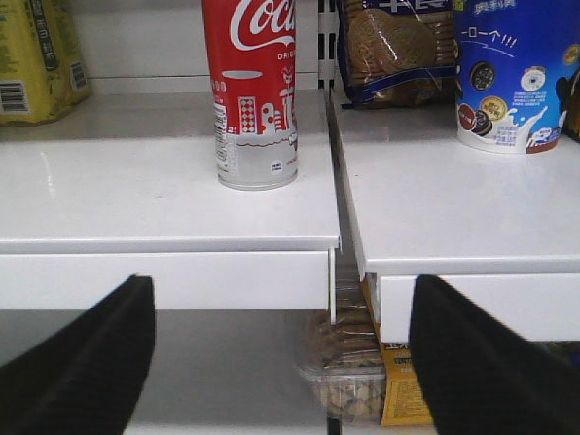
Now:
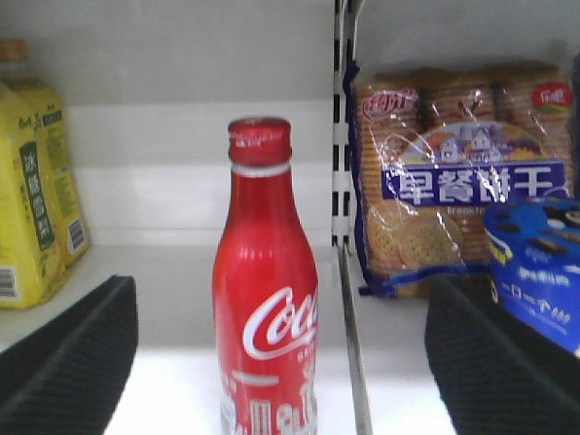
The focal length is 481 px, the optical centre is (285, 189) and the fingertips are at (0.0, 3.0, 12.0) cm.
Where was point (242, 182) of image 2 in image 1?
out of view
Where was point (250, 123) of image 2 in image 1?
out of view
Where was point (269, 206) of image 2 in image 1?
out of view
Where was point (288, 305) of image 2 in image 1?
out of view
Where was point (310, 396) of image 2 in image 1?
[290, 106]
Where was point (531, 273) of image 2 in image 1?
[484, 6]
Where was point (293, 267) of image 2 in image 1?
out of view
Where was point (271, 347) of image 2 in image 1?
[255, 41]
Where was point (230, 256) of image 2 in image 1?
out of view
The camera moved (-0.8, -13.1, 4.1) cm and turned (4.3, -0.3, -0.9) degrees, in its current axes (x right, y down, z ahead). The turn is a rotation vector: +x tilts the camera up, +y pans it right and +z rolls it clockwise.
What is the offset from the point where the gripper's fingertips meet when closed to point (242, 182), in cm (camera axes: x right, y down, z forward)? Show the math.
Same point in image 1: out of view, so can't triangulate
Depth by eye ≈ 20.7 cm
Right of the camera = (x - centre x) * depth / focal length = (242 - 285) * 20.7 / 481 = -1.9 cm
Down from the camera = (y - centre y) * depth / focal length = (182 - 189) * 20.7 / 481 = -0.3 cm
From the fingertips = (right, down, depth) - fingertips = (-1.9, -0.3, 20.7) - (0.0, 3.0, 12.0) = (-1.9, -3.3, 8.7) cm
Would the fingertips close on that exact spot? no
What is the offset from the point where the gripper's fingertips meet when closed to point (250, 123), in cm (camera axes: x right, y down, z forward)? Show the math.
Same point in image 1: out of view, so can't triangulate
Depth by eye ≈ 20.0 cm
Right of the camera = (x - centre x) * depth / focal length = (250 - 285) * 20.0 / 481 = -1.5 cm
Down from the camera = (y - centre y) * depth / focal length = (123 - 189) * 20.0 / 481 = -2.7 cm
From the fingertips = (right, down, depth) - fingertips = (-1.5, -2.7, 20.0) - (0.0, 3.0, 12.0) = (-1.5, -5.7, 8.0) cm
Would the fingertips close on that exact spot? no
